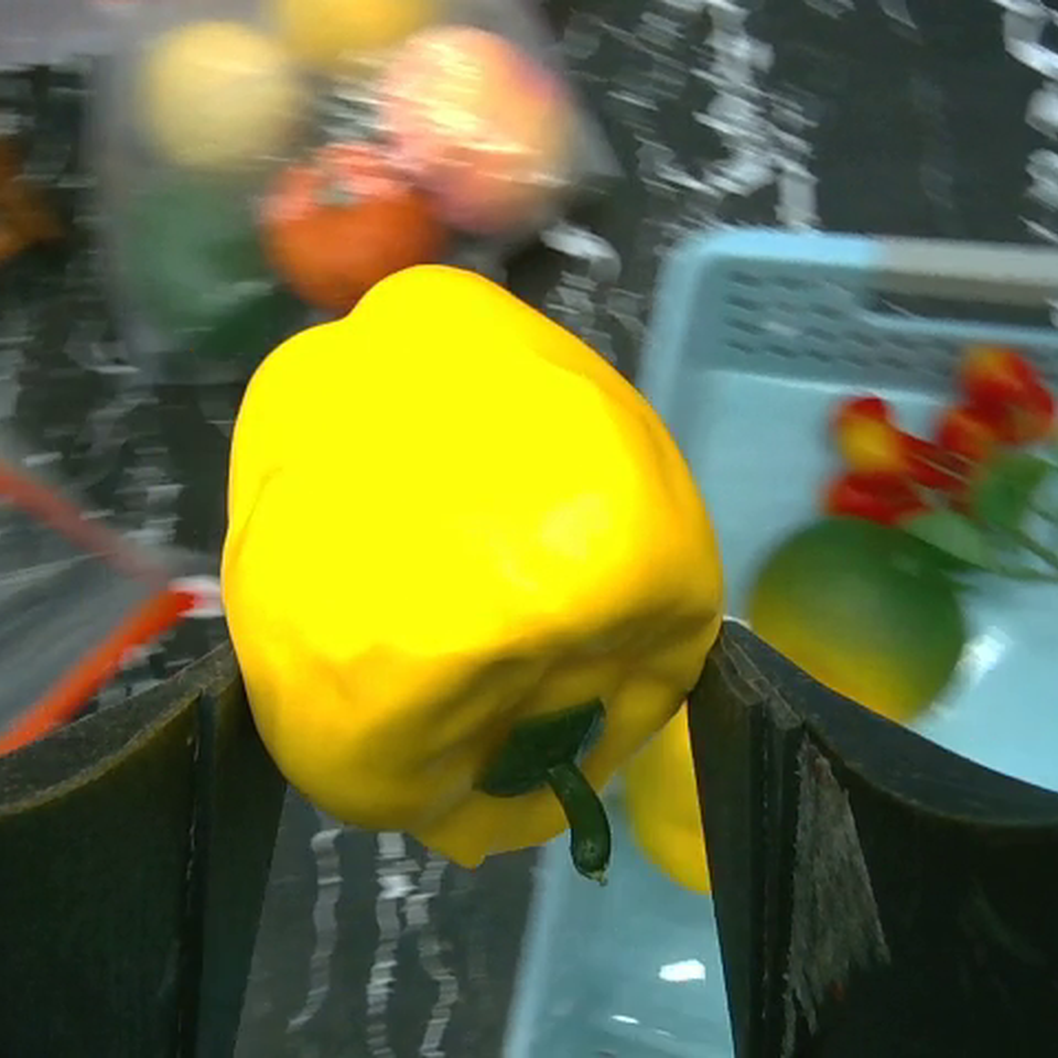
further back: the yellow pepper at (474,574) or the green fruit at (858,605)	The green fruit
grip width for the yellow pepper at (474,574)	75 mm
